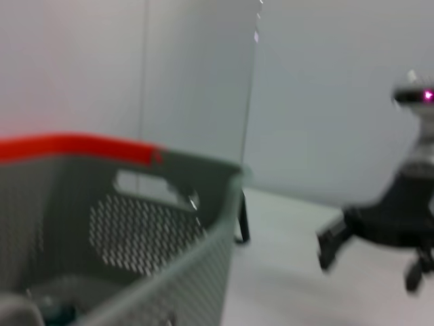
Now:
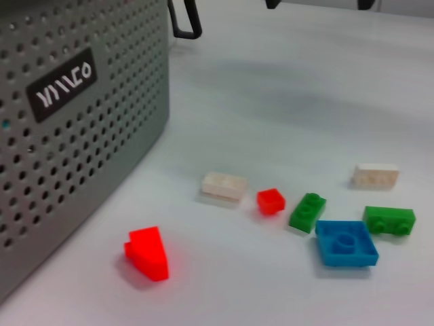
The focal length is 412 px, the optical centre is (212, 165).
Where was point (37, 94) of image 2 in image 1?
out of view
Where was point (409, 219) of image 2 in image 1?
out of view
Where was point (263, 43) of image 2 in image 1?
[305, 253]
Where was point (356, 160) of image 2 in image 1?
out of view
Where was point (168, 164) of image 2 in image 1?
out of view
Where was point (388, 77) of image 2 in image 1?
[428, 312]
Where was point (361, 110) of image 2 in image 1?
out of view
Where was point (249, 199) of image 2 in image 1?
out of view
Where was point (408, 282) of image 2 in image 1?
out of view
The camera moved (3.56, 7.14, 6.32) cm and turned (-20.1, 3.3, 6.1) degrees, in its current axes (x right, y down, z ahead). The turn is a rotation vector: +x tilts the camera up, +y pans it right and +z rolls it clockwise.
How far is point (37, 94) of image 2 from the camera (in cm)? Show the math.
Same point in image 1: out of view, so can't triangulate
Estimated depth: about 21.3 cm
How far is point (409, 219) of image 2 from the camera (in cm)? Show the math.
Same point in image 1: out of view, so can't triangulate
Estimated depth: about 27.5 cm
